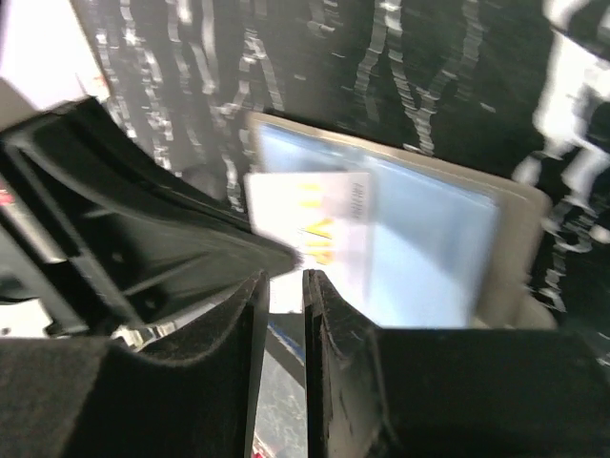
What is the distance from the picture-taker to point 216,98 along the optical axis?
0.808ft

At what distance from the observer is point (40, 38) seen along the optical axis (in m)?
0.48

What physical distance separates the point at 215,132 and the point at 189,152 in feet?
0.21

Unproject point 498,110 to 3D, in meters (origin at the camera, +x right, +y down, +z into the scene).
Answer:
(0.060, -0.038, 0.116)

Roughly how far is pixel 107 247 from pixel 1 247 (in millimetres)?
37

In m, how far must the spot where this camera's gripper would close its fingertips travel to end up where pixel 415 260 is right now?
0.06

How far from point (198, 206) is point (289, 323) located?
0.18m

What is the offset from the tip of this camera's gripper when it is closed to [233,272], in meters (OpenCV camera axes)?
(-0.027, 0.002, 0.032)

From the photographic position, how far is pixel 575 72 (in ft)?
0.32

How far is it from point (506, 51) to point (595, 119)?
0.101 feet

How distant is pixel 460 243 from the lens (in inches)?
5.64

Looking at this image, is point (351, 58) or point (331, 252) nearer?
point (351, 58)

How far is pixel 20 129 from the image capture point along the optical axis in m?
0.14

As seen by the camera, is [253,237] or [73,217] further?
[253,237]

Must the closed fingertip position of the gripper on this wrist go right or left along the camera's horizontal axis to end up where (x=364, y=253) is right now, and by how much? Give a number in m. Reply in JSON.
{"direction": "right", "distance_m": 0.037}

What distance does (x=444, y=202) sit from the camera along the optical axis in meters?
0.14

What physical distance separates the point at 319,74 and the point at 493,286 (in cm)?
11.5

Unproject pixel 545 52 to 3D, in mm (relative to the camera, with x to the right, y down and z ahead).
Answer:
(65, -49, 101)

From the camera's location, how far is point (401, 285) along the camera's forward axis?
17.7 cm

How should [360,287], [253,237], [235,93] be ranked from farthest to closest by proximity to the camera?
[235,93], [360,287], [253,237]

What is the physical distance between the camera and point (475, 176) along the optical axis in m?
0.13

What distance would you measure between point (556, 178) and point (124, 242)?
0.554 ft

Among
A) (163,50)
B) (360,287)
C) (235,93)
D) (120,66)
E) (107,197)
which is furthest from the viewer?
(120,66)

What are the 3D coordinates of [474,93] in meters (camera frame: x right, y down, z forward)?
(0.054, -0.045, 0.120)

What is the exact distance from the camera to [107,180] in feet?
0.50

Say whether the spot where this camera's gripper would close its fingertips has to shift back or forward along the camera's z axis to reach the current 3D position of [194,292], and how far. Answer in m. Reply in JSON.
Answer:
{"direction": "forward", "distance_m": 0.037}

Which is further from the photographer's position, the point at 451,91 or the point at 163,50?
the point at 163,50
